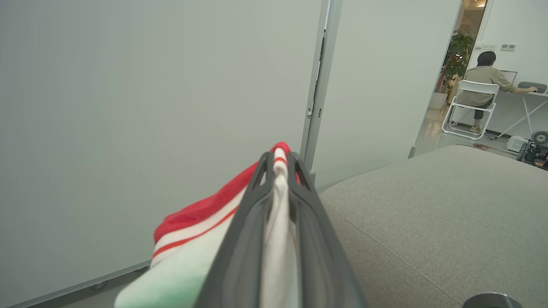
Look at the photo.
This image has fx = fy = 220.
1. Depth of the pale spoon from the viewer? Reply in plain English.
There isn't a pale spoon in this view.
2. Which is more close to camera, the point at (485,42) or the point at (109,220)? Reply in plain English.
Closer: the point at (109,220)
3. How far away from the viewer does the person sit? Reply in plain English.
Close to 251.8 centimeters.
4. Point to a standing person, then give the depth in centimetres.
I can't tell, because I don't see any standing person.
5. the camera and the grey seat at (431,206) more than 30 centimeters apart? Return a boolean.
true
